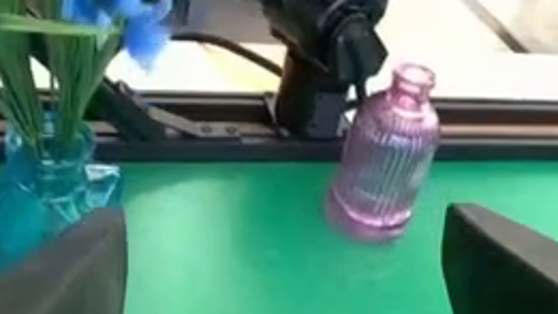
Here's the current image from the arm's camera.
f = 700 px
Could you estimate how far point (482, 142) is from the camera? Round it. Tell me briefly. 63 cm from the camera.
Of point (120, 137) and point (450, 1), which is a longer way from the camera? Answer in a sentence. It's point (450, 1).
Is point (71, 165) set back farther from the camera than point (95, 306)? yes
